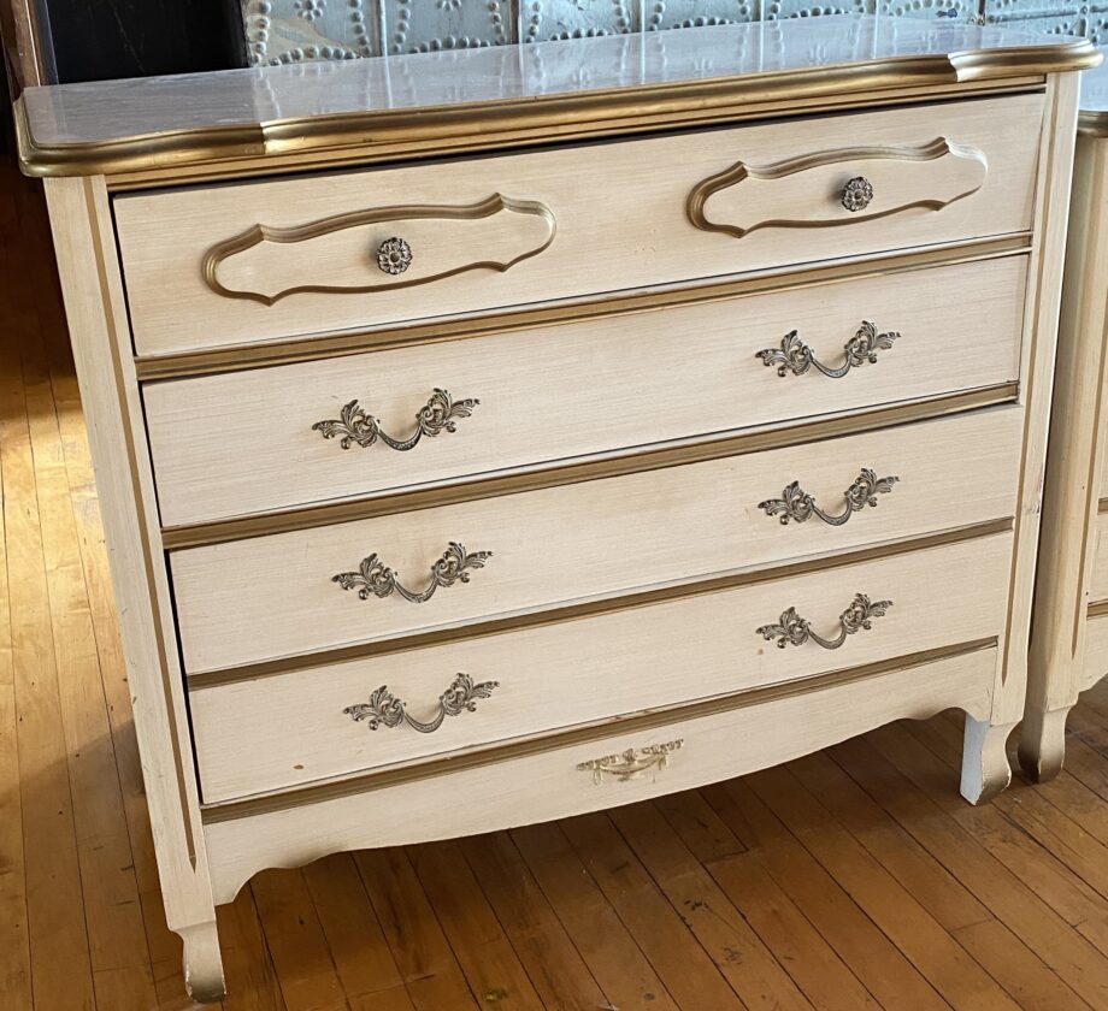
[request] Quick check: width of the white wash dresser at x=559, y=414? Reply in plain English.
[reply] Just about 0.98 m.
[request] Between the two, the dresser corner post at x=135, y=561 and the gold rounded edging at x=537, y=114, which is the larger? Reply in plain English.
[reply] the gold rounded edging
[request] How long is the top drawer? Reply in plain English.
[reply] My estimate is 0.86 m.
[request] The leaf scroll hardware at x=371, y=426: how long? Reply in plain English.
[reply] close to 0.16 m
[request] Next, the distance between the dresser corner post at x=135, y=561 and the leaf scroll hardware at x=371, y=426. Reply in plain English.
[reply] Close to 0.26 m.
